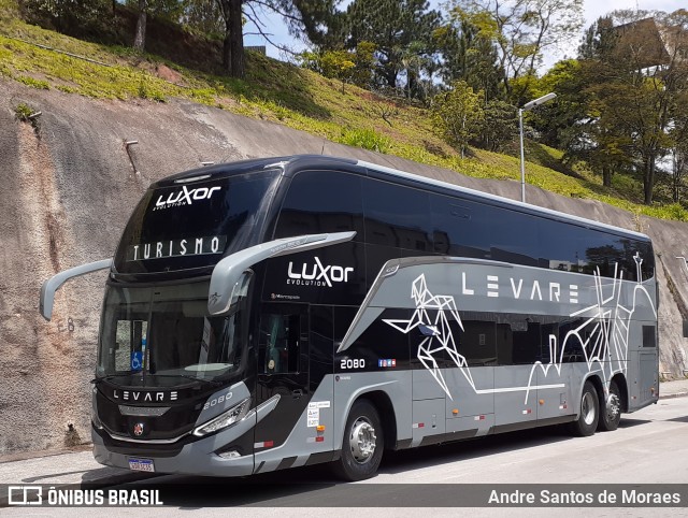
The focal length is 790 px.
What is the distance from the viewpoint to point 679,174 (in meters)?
63.8

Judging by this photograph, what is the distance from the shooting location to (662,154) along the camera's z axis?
59.5 m

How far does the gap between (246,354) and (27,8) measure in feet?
83.6

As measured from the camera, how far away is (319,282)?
1030 cm

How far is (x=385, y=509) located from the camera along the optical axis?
8711 millimetres

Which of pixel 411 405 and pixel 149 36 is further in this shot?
pixel 149 36

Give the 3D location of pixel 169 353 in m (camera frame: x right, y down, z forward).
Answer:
(-2.09, 1.13, 9.46)

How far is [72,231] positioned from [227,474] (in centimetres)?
742

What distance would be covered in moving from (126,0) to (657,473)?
33.8 meters

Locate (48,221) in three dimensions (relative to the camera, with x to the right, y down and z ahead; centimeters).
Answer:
(-542, -68, 1451)

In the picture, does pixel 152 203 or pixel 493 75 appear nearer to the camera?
pixel 152 203

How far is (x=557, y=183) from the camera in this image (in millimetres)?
48969

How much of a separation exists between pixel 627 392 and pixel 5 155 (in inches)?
544

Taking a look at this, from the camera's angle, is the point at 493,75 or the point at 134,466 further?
the point at 493,75

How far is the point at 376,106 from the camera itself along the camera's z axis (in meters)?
50.3

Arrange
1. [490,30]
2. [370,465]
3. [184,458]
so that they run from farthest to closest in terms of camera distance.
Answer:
[490,30], [370,465], [184,458]

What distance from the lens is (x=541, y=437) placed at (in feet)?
53.8

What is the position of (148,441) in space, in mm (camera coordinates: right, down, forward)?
(-2308, 2156, 9352)

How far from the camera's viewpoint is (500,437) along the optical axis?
16672mm

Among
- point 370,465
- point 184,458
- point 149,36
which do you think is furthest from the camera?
point 149,36

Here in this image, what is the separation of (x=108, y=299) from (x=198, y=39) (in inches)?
1113

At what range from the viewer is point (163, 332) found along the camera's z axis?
31.3 ft

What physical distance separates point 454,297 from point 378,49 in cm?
6089
